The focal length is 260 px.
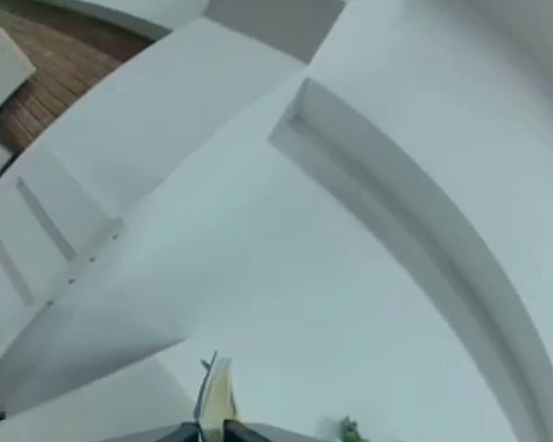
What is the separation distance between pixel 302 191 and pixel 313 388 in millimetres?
558

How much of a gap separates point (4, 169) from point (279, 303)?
110.1 centimetres

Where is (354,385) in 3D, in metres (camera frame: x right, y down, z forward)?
(0.237, 0.426, 0.617)

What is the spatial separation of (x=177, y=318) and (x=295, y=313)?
31.7 centimetres

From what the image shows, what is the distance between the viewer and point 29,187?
0.472m

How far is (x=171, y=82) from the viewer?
0.654 meters

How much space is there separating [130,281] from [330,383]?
2.055 feet

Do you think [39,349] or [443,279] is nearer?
[39,349]

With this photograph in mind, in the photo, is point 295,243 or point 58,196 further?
point 295,243

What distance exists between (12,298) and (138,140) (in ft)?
1.592

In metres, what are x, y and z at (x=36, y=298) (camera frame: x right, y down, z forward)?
(-0.496, 0.135, 0.370)

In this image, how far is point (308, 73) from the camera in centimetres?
75.5

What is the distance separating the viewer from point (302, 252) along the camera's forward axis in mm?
728

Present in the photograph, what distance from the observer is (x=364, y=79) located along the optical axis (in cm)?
78.9

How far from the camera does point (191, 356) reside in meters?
0.462

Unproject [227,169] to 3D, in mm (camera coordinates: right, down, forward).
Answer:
(-139, -155, 766)

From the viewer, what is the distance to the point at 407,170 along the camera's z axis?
2.434 feet

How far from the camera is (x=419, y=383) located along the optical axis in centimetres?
64.7

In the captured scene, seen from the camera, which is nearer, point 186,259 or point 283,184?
point 186,259

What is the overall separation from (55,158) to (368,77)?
904mm

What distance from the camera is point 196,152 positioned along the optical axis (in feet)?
1.901
